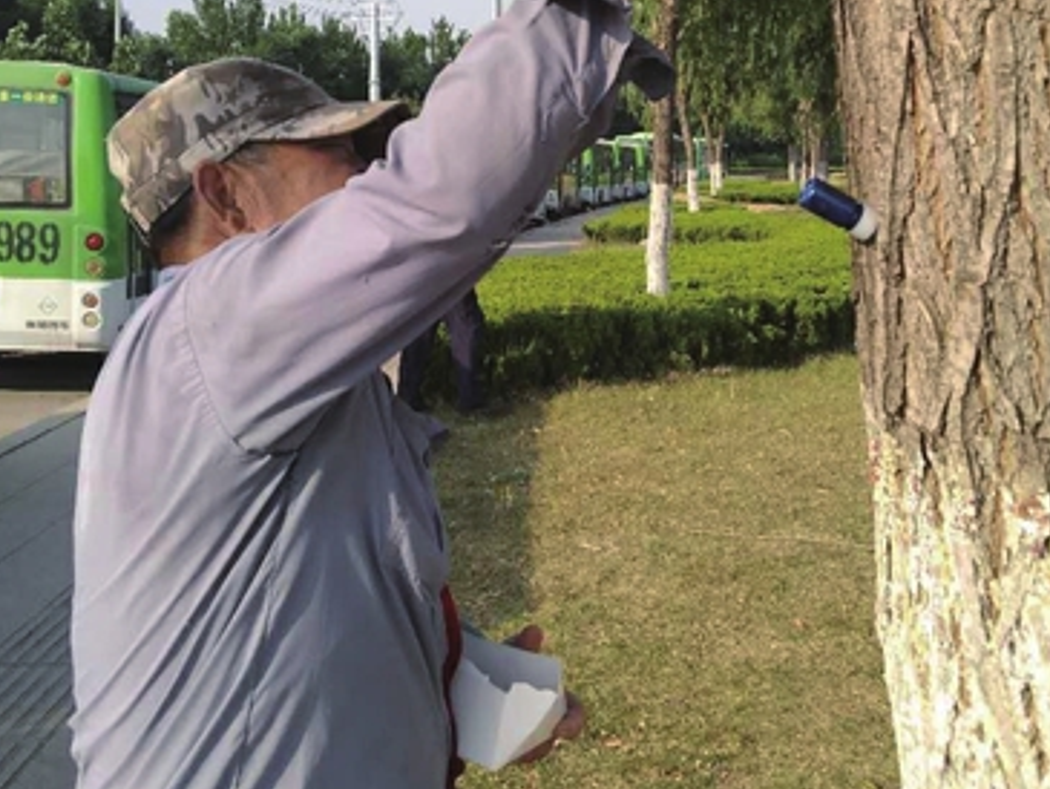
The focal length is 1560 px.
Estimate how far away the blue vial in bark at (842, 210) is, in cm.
172.2
